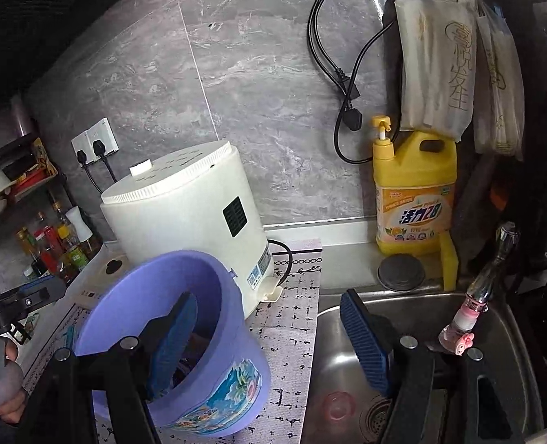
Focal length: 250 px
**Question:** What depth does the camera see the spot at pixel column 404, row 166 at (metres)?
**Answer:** ~0.327 m

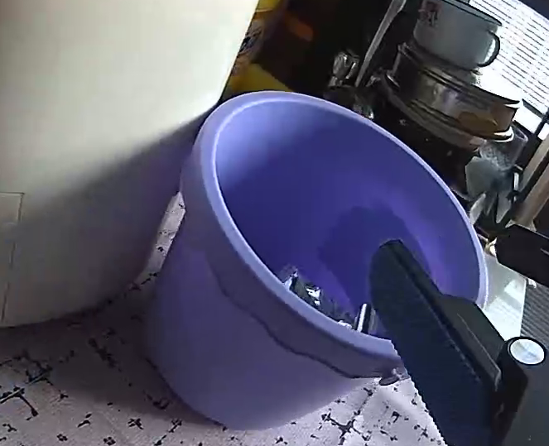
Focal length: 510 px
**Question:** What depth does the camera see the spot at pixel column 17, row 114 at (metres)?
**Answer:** ~0.192 m

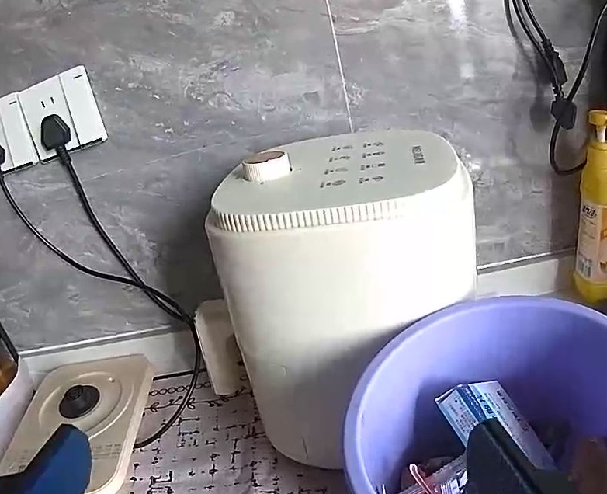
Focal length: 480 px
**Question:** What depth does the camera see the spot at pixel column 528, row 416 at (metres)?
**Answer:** ~0.320 m

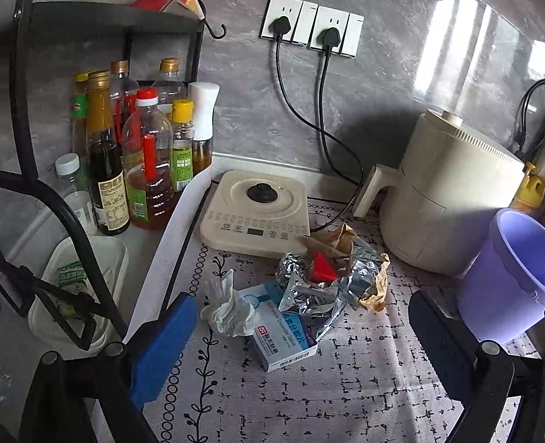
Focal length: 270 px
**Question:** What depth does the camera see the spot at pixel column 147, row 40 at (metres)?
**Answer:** ~0.393 m

